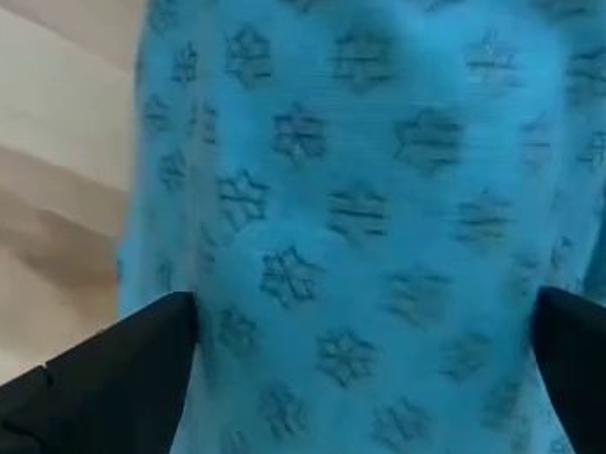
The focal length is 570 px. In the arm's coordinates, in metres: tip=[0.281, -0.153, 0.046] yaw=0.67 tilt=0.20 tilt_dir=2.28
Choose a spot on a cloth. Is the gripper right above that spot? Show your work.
Cloth: pixel (414, 213)
Where the gripper would land: (381, 322)
Offset right in the picture ≈ 0.003 m
Offset up in the picture ≈ 0.025 m
Picture right, in the arm's axes = (cos(yaw), sin(yaw)) = (cos(0.67), sin(0.67)) = (0.784, 0.621)
Picture up, in the arm's axes = (-sin(yaw), cos(yaw)) = (-0.621, 0.784)
Move = offset right × picture right + offset up × picture up = 0.003 × (0.784, 0.621) + 0.025 × (-0.621, 0.784) = (-0.013, 0.021) m
New position = tip + move = (0.281, -0.153) + (-0.013, 0.021) = (0.268, -0.132) m
Distance to move = √((-0.013)² + 0.021²) = 0.025 m
Lined up (within 0.02 m)? 0.025 ≥ 0.02, so no
